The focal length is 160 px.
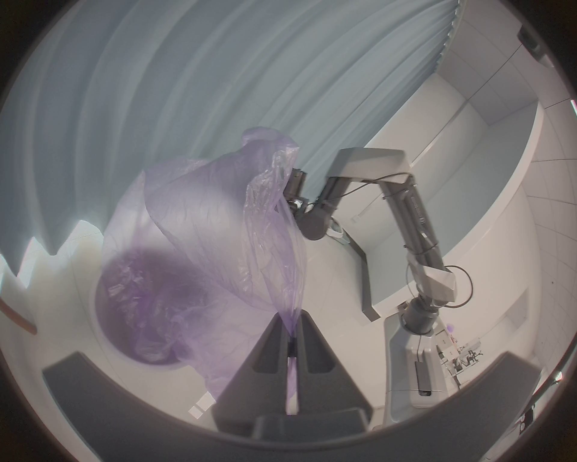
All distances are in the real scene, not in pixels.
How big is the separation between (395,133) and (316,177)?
1338 mm

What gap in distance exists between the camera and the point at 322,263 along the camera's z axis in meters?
1.169

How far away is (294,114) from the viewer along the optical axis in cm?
56.6

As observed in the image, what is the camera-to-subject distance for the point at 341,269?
131.1 centimetres

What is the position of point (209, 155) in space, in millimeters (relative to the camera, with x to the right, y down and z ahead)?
(-292, -278, 497)

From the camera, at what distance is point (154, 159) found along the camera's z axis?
349 millimetres

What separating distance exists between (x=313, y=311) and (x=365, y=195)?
1.665 m

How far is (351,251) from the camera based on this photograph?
1.846 metres

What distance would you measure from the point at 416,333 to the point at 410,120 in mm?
2368

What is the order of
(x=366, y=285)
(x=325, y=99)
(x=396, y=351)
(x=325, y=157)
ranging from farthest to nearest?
(x=366, y=285) > (x=325, y=157) > (x=325, y=99) > (x=396, y=351)

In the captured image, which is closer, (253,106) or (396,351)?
(396,351)

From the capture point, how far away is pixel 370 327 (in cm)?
95.2

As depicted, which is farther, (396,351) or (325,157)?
(325,157)

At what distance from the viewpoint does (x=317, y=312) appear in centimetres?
76.0

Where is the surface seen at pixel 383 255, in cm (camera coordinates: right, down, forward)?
(107.0, 27.4, 158.5)

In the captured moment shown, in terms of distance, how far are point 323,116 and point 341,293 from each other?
44.37 inches

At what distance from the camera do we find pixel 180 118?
308 mm

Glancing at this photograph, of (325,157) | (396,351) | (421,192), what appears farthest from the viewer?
(421,192)

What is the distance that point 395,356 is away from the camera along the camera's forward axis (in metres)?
0.237

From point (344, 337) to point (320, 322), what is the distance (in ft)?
0.613

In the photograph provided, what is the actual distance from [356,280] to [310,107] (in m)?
1.400

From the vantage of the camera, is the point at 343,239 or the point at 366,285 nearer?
the point at 366,285

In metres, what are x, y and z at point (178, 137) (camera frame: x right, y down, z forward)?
(-0.310, -0.263, 0.338)
